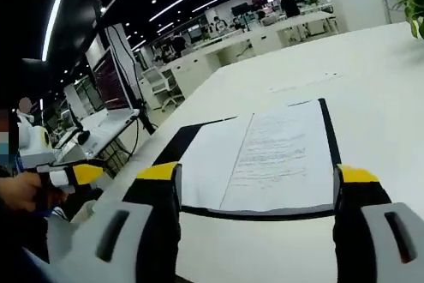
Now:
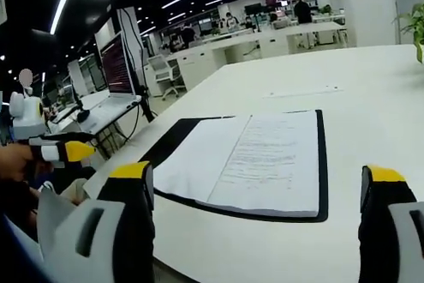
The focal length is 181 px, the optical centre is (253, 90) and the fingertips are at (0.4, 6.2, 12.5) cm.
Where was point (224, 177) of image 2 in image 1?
[235, 181]
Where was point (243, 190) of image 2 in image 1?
[257, 191]
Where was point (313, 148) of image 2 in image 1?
[322, 138]
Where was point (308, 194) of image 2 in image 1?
[324, 186]
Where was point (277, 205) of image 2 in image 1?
[293, 203]
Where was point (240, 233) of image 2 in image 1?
[254, 237]
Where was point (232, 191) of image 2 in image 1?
[245, 194]
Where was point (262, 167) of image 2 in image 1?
[272, 165]
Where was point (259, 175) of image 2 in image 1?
[270, 173]
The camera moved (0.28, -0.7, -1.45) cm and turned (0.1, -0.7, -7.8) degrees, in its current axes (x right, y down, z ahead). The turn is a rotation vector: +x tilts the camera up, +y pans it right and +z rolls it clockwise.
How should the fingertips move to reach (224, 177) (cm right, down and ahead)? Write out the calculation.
Match in image 1: (235, 181)
Lens distortion: too large to triangulate
Depth ≈ 31.3 cm
Right of the camera ≈ -5.5 cm
Down from the camera ≈ 16.7 cm
Offset = (right, down, depth) − fingertips = (-5.5, 16.7, 31.3) − (0.4, 6.2, 12.5) = (-5.9, 10.5, 18.8) cm
Between the fingers? no
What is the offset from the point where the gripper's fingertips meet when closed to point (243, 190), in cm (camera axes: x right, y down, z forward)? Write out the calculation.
Match in image 1: (257, 191)
Lens distortion: too large to triangulate
Depth ≈ 27.6 cm
Right of the camera ≈ -1.8 cm
Down from the camera ≈ 17.2 cm
Offset = (right, down, depth) − fingertips = (-1.8, 17.2, 27.6) − (0.4, 6.2, 12.5) = (-2.2, 11.0, 15.1) cm
Between the fingers? no
